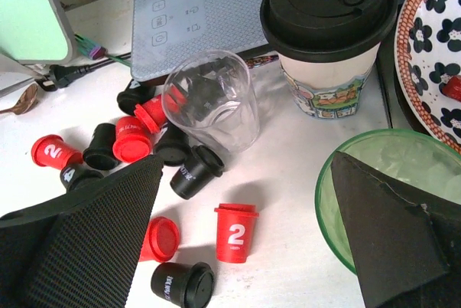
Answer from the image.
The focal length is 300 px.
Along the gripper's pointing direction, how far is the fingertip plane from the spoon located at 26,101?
About 7.2 in.
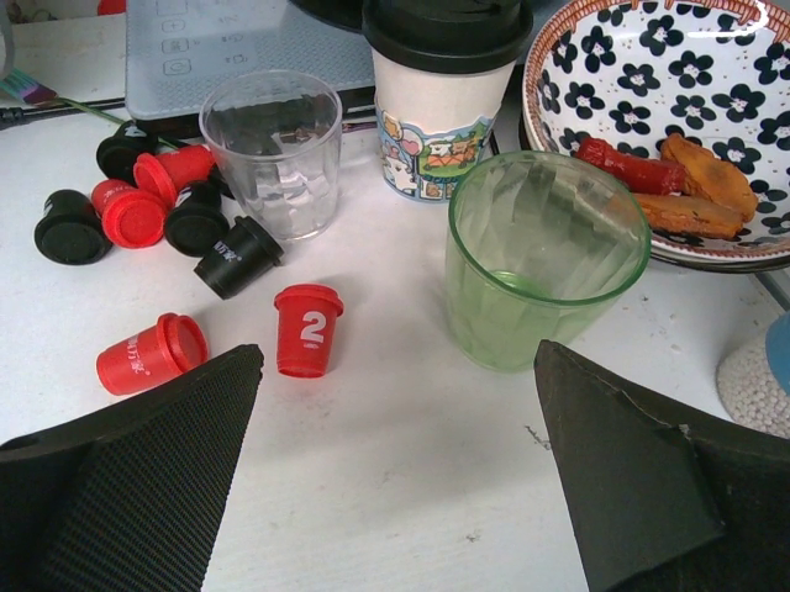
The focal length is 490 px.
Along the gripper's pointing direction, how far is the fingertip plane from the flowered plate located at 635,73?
About 9.8 in.
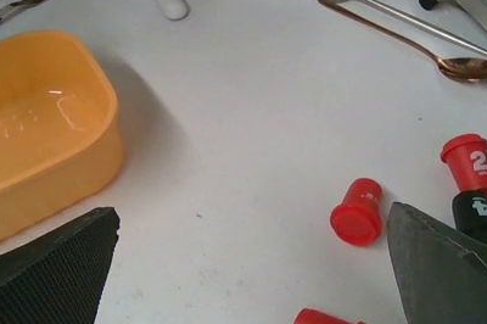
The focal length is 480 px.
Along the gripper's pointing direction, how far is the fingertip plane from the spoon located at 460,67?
About 10.5 in.
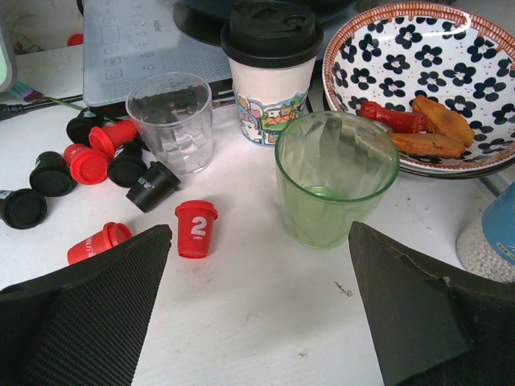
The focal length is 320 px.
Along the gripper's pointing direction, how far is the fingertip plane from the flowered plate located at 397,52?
About 10.4 in.
